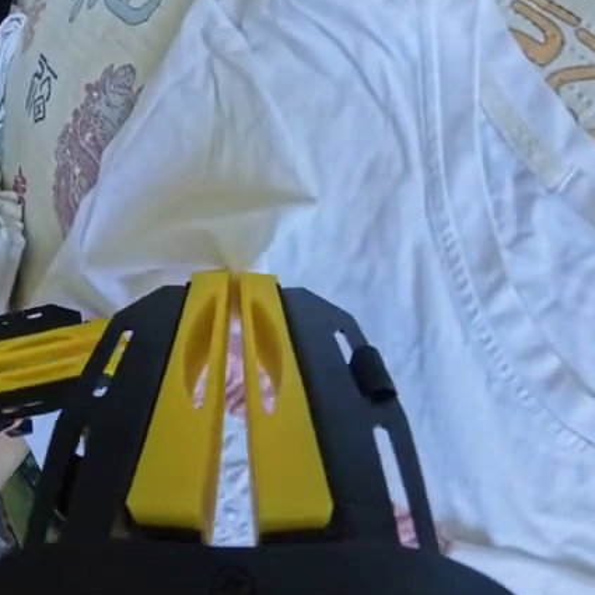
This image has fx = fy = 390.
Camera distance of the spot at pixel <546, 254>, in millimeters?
109

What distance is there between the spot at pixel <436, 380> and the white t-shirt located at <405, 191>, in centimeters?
6.5

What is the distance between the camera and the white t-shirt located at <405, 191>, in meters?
0.129

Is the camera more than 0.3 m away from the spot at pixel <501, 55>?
No.

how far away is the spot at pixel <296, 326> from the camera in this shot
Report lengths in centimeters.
9.6

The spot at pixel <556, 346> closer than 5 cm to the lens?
No.

